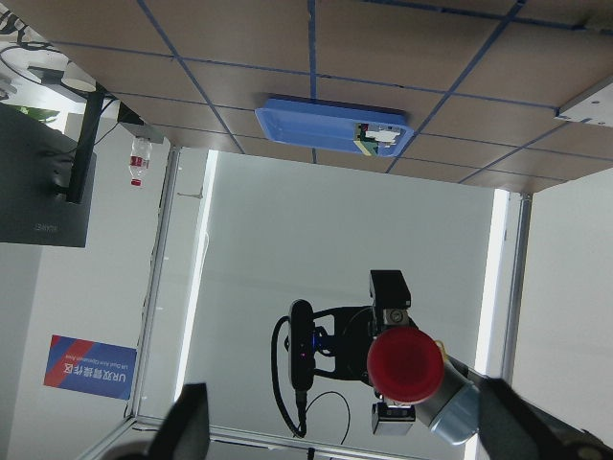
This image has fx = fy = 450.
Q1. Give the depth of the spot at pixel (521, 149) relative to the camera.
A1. about 1027 mm

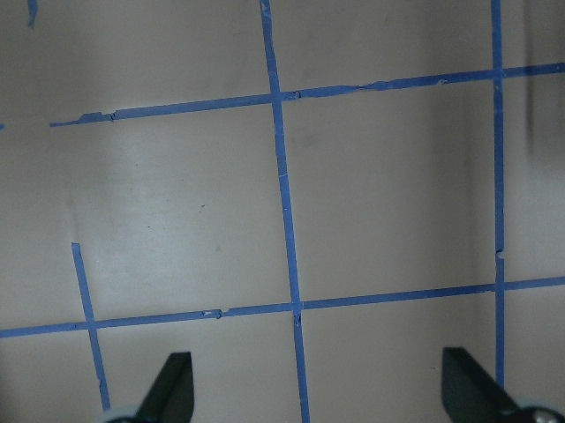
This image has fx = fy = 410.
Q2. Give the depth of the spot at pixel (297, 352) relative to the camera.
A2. about 496 mm

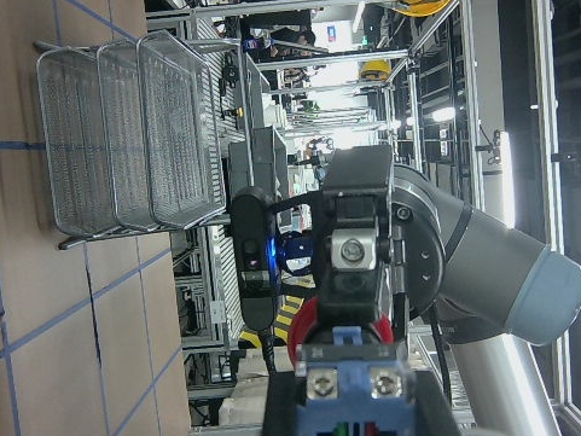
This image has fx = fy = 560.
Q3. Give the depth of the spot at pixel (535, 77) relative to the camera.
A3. about 1281 mm

